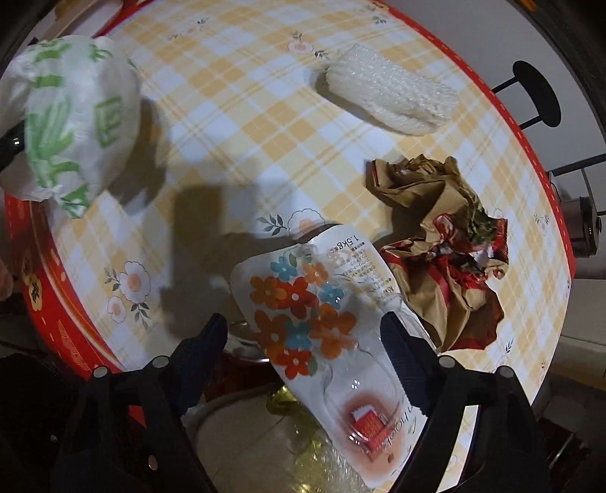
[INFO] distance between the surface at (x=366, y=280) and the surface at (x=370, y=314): 27 millimeters
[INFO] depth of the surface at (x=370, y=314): 139 millimeters
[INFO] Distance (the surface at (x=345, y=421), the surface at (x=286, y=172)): 180 millimeters
